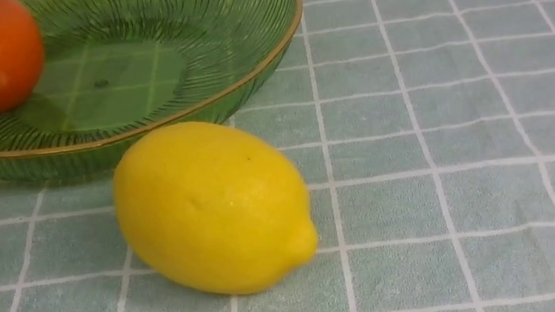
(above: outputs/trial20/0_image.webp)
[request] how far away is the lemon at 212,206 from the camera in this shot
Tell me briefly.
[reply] Approximately 26.2 cm.
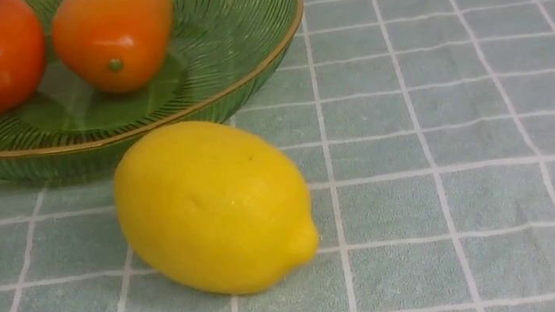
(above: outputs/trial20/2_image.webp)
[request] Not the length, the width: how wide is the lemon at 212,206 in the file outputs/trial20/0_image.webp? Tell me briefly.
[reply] 7.7 cm, roughly.
